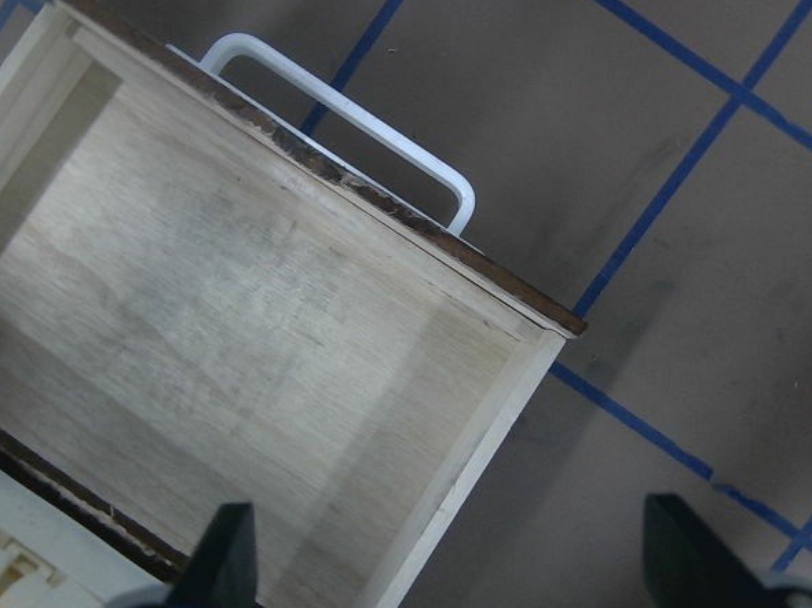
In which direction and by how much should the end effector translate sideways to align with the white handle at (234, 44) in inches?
4.0 in left.
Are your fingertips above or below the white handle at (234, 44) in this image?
Below.
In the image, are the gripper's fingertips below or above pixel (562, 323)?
Below.
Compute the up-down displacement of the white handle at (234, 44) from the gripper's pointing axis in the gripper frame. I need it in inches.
6.6 in up.
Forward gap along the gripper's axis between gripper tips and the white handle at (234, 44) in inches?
Approx. 8.0 in.
